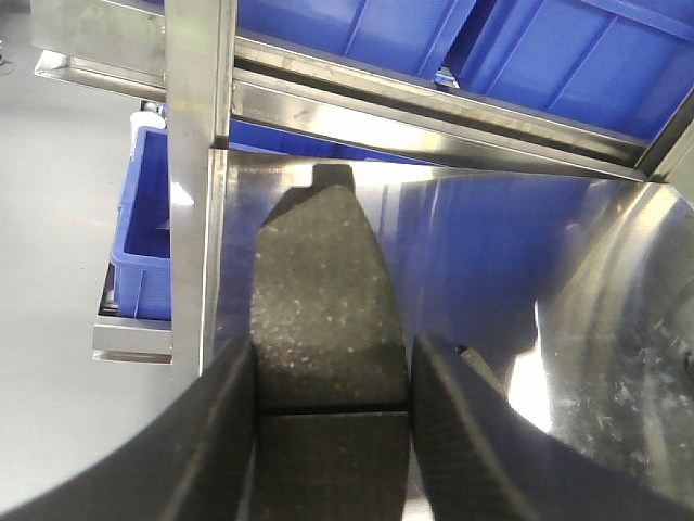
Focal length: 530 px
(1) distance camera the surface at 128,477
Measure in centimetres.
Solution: 6.7 centimetres
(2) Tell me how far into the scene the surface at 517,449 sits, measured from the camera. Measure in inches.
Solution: 2.9 inches
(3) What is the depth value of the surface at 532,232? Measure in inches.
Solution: 23.0 inches
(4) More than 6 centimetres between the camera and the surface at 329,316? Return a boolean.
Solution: true
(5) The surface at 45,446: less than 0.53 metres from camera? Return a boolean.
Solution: false
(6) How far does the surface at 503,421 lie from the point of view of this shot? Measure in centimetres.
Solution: 8.2 centimetres
